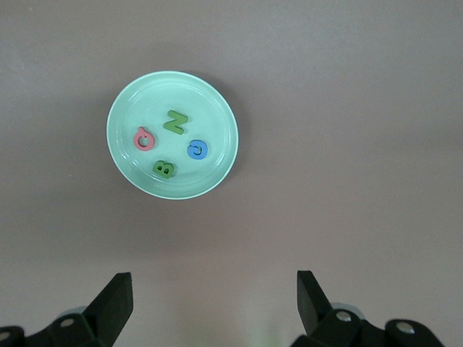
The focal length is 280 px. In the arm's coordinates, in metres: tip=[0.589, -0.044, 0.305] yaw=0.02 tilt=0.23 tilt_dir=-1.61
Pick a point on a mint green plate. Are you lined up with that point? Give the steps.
Mint green plate: at (143, 104)
Going straight down, the gripper lands at: (226, 149)
Gap right in the image ≈ -0.126 m
Gap up in the image ≈ 0.072 m
Image right, in the arm's axes = (cos(yaw), sin(yaw)) = (cos(0.02), sin(0.02)) = (1.000, 0.020)
Image up, in the arm's axes = (-sin(yaw), cos(yaw)) = (-0.020, 1.000)
Move = gap right × image right + gap up × image up = -0.126 × (1.000, 0.020) + 0.072 × (-0.020, 1.000) = (-0.127, 0.069) m
Target = tip + move = (0.589, -0.044) + (-0.127, 0.069) = (0.462, 0.025) m
Length of the move = √((-0.127)² + 0.069²) = 0.145 m
Lined up (within 0.02 m)? 0.145 ≥ 0.02, so no
